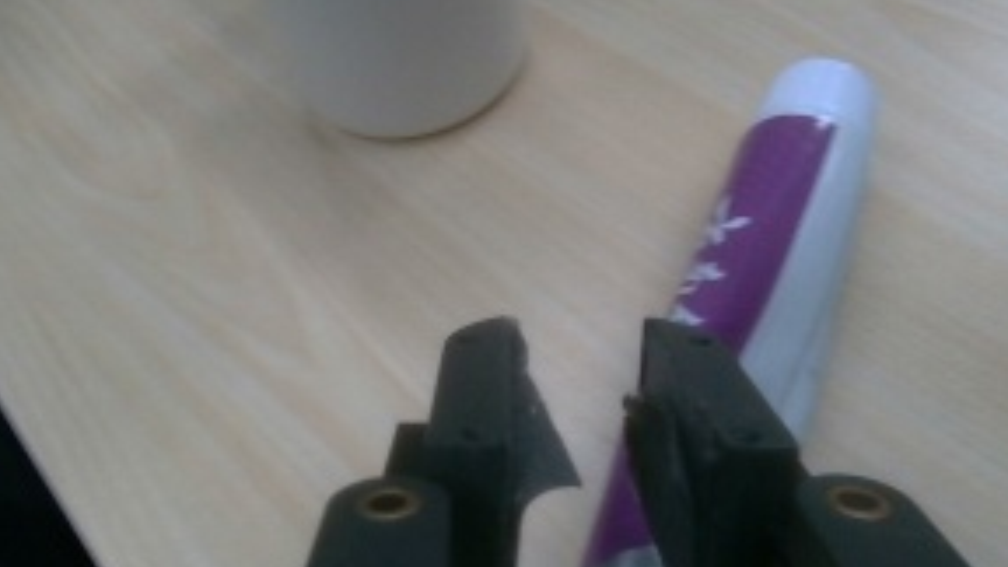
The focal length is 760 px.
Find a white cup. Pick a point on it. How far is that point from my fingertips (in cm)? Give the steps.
Where the fingertips would meet: at (565, 387), depth ~ 11.2 cm
White cup: at (379, 15), depth ~ 17.8 cm
Forward = object depth - fingertip depth = 17.8 - 11.2 = 6.6 cm
Right of the fingertips ~ -3.8 cm
Down from the fingertips ~ -8.2 cm
Distance = sqrt(forward**2 + right**2 + down**2) = sqrt(6.6**2 + (-3.8)**2 + (-8.2)**2) = 11.2 cm
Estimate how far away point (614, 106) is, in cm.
21.6
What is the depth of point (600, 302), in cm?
18.3
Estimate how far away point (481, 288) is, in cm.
18.9
